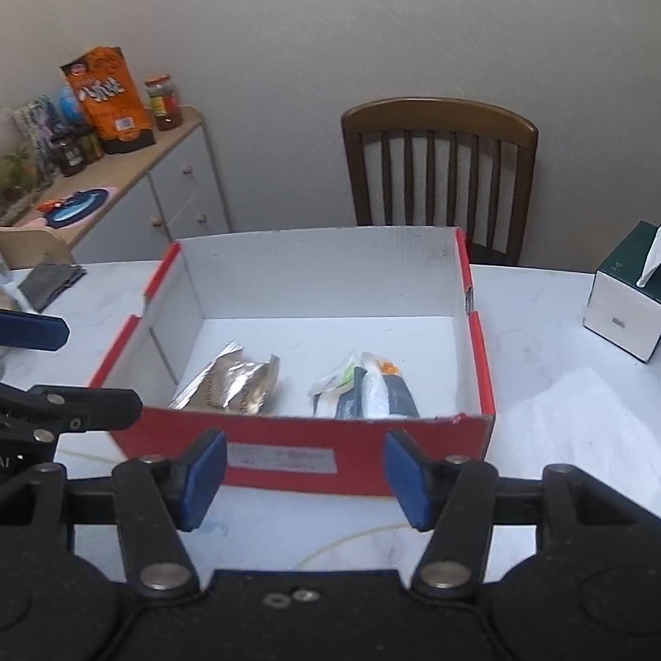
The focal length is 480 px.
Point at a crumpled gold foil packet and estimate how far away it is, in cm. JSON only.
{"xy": [228, 384], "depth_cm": 39.7}
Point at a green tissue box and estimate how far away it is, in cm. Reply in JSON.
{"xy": [645, 293], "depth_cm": 35.7}
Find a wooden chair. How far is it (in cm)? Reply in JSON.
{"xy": [441, 115], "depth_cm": 96.0}
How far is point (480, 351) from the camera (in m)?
0.299
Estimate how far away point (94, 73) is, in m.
0.859
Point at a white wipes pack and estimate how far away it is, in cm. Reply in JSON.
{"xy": [369, 390], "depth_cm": 36.3}
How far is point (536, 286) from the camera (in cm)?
49.5
